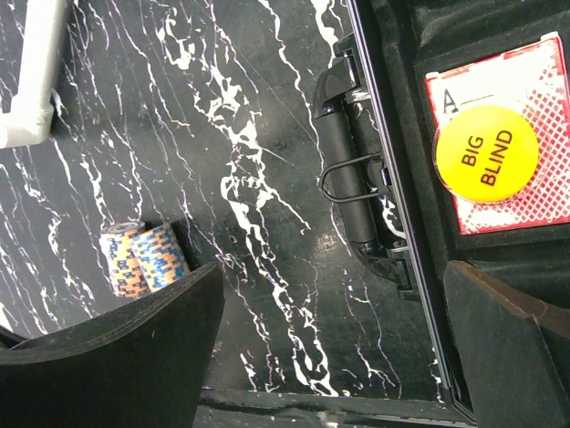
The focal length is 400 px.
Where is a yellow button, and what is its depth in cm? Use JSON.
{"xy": [485, 161], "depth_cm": 19.7}
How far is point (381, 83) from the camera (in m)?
0.204
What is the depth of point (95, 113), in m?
0.386
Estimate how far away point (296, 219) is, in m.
0.314
